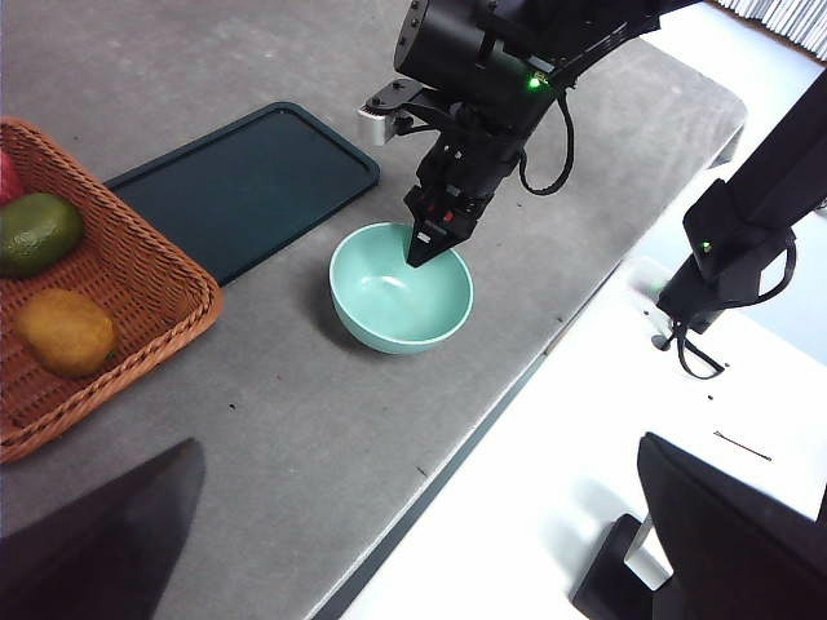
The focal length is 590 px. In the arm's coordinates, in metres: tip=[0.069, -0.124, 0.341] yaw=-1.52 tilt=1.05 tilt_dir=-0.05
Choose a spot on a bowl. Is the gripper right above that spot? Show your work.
Bowl: at (397, 306)
Where the gripper would land: below the image
Offset right in the image ≈ 0.024 m
Offset up in the image ≈ 0.293 m
Image right, in the arm's axes = (cos(yaw), sin(yaw)) = (cos(-1.52), sin(-1.52)) = (0.051, -0.999)
Image up, in the arm's axes = (-sin(yaw), cos(yaw)) = (0.999, 0.051)
Move = offset right × image right + offset up × image up = 0.024 × (0.051, -0.999) + 0.293 × (0.999, 0.051) = (0.294, -0.009) m
Goal = tip + move = (0.069, -0.124) + (0.294, -0.009) = (0.363, -0.133) m
Length of the move = √(0.294² + (-0.009)²) = 0.294 m
Lined up (within 0.02 m)? 0.294 ≥ 0.02, so no
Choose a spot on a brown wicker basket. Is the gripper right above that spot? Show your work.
Brown wicker basket: at (162, 300)
Where the gripper would land: below the image
Offset right in the image ≈ -0.172 m
Offset up in the image ≈ 0.257 m
Image right, in the arm's axes = (cos(yaw), sin(yaw)) = (cos(-1.52), sin(-1.52)) = (0.051, -0.999)
Image up, in the arm's axes = (-sin(yaw), cos(yaw)) = (0.999, 0.051)
Move = offset right × image right + offset up × image up = -0.172 × (0.051, -0.999) + 0.257 × (0.999, 0.051) = (0.248, 0.185) m
Goal = tip + move = (0.069, -0.124) + (0.248, 0.185) = (0.317, 0.061) m
Length of the move = √(0.248² + 0.185²) = 0.309 m
Lined up (within 0.02 m)? 0.309 ≥ 0.02, so no
